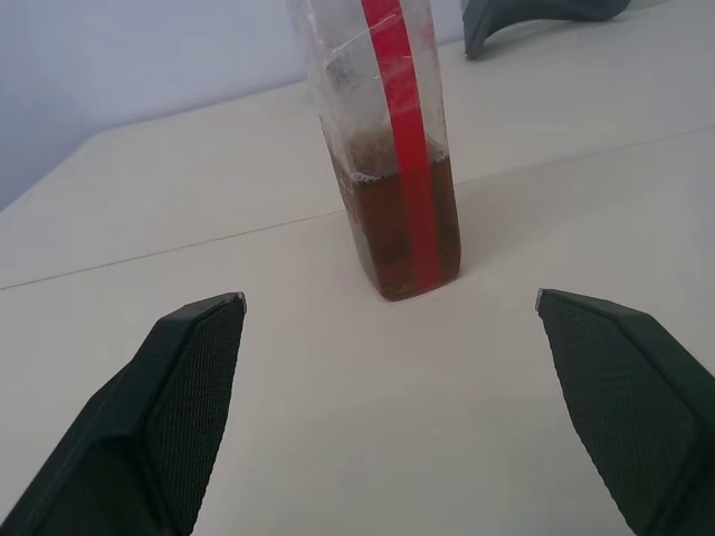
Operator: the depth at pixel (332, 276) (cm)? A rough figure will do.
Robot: roughly 24 cm
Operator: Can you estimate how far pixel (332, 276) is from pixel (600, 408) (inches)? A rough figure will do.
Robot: roughly 7 in
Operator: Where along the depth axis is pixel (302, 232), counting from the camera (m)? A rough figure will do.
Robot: roughly 0.29 m
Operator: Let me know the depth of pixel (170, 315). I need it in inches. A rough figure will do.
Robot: roughly 3 in
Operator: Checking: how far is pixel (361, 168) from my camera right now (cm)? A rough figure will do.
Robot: roughly 18 cm
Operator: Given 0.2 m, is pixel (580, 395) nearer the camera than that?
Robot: yes
